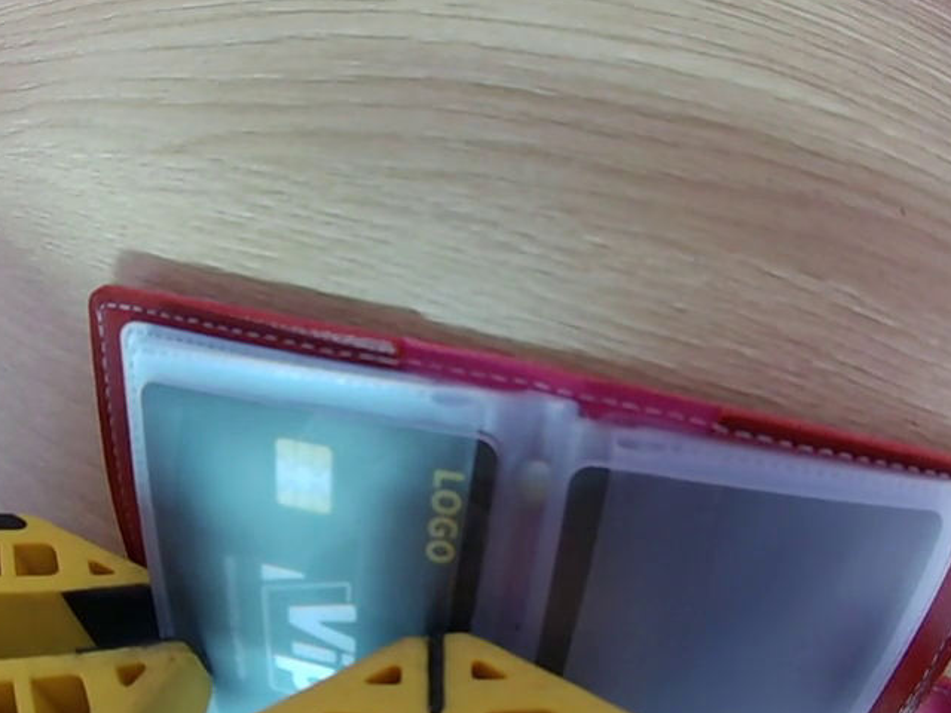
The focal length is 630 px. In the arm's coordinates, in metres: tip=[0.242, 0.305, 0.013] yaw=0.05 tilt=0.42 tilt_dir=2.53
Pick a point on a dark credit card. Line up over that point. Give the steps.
Dark credit card: pixel (320, 536)
Spot straight below the gripper: (457, 637)
Gap right in the picture ≈ -0.018 m
Gap up in the picture ≈ 0.021 m
Picture right, in the arm's axes = (cos(yaw), sin(yaw)) = (cos(0.05), sin(0.05)) = (0.999, 0.050)
Picture up, in the arm's axes = (-sin(yaw), cos(yaw)) = (-0.050, 0.999)
Move = gap right * picture right + gap up * picture up = -0.018 * (0.999, 0.050) + 0.021 * (-0.050, 0.999) = (-0.019, 0.020) m
Target = tip + move = (0.242, 0.305) + (-0.019, 0.020) = (0.223, 0.325) m
Length of the move = sqrt((-0.019)^2 + 0.020^2) = 0.028 m
Lined up before moving (within 0.02 m)? 0.028 >= 0.02, so no
